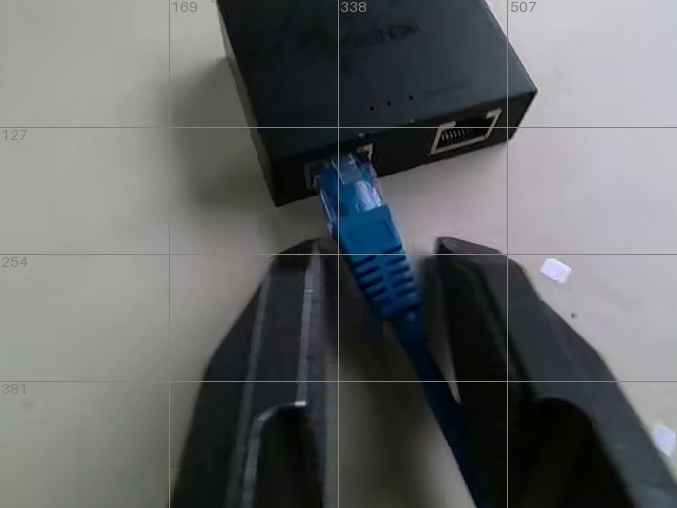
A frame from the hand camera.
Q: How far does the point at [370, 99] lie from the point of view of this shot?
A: The camera is 97 mm from the point at [370, 99].
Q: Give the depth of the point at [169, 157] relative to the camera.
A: Looks like 114 mm.
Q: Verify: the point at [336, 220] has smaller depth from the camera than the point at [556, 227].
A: yes
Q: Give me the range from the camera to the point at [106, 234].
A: Estimated at 108 mm.
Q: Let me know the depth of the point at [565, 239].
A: 109 mm or so.
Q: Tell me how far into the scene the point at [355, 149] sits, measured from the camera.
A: Maybe 98 mm.
